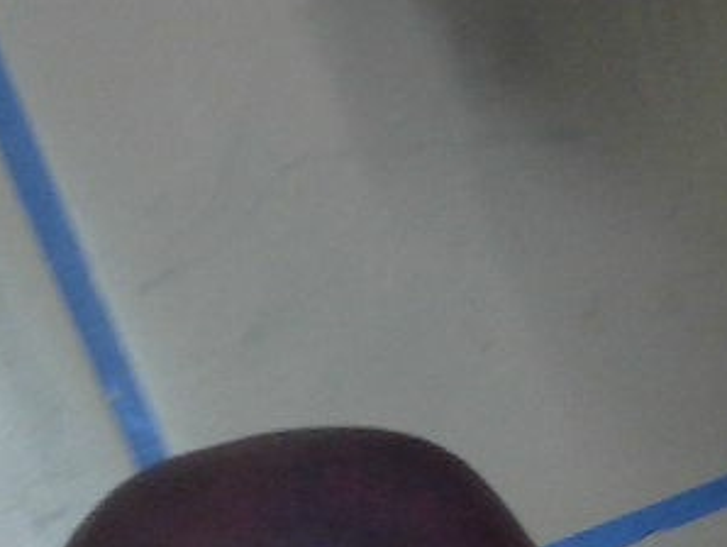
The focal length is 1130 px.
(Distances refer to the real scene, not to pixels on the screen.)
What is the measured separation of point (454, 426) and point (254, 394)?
0.184 feet

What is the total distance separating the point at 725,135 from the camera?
0.307 m

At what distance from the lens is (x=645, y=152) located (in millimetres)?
304

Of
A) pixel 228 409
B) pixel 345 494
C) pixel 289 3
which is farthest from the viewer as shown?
pixel 228 409

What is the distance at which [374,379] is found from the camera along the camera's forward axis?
1.008ft

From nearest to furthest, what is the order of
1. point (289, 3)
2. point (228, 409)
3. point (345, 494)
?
point (345, 494) → point (289, 3) → point (228, 409)

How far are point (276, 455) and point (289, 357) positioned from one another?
155 millimetres

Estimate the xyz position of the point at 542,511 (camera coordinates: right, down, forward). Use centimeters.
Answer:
(5.0, 6.7, 32.6)

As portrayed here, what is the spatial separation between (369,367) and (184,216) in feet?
0.213

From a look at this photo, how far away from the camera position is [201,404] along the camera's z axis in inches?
11.83

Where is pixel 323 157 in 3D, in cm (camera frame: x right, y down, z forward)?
(-1.0, -3.0, 29.0)

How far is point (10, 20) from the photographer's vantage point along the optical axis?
0.268 metres

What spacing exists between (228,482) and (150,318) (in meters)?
0.156

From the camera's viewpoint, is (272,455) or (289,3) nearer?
(272,455)

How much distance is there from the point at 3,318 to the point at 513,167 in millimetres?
138

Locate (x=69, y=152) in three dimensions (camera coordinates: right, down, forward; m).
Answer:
(-0.074, -0.031, 0.278)

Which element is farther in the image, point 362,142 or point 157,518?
point 362,142

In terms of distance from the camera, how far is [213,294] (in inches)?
11.56

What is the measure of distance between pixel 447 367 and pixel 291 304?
0.153 ft

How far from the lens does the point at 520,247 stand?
30.5cm

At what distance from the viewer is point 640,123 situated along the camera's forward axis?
30.2cm

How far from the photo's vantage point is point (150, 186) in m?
0.284

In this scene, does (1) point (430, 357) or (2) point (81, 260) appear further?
(1) point (430, 357)
